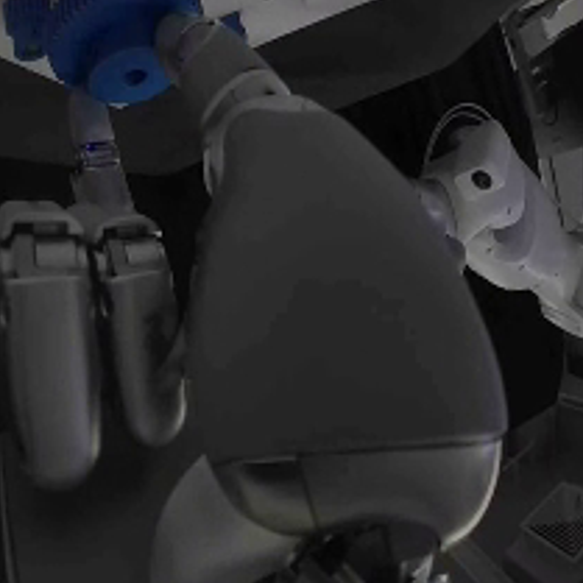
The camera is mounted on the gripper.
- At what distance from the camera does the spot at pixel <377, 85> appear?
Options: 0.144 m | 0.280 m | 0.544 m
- 0.544 m
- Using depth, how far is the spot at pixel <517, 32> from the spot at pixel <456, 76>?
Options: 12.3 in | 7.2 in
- 12.3 in
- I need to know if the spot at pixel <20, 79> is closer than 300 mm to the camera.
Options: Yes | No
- Yes
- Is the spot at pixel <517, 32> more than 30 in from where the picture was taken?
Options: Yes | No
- Yes
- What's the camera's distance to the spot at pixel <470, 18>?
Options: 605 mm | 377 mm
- 377 mm
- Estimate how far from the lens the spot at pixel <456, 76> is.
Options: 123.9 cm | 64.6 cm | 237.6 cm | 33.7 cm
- 123.9 cm
